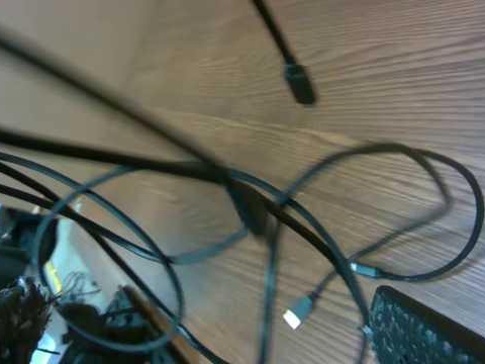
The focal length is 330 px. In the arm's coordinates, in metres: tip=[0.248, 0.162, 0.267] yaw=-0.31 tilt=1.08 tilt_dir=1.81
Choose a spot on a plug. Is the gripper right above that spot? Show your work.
Plug: pixel (294, 314)
Where the gripper would land: (442, 321)
Gap right in the picture ≈ -0.144 m
Gap up in the picture ≈ 0.008 m
Picture right, in the arm's axes = (cos(yaw), sin(yaw)) = (cos(-0.31), sin(-0.31)) = (0.952, -0.305)
Picture up, in the arm's axes = (-sin(yaw), cos(yaw)) = (0.305, 0.952)
Move = gap right * picture right + gap up * picture up = -0.144 * (0.952, -0.305) + 0.008 * (0.305, 0.952) = (-0.135, 0.052) m
New position = tip + move = (0.248, 0.162) + (-0.135, 0.052) = (0.113, 0.214) m
Length of the move = sqrt((-0.135)^2 + 0.052^2) = 0.145 m
Lined up (within 0.02 m)? 0.145 >= 0.02, so no
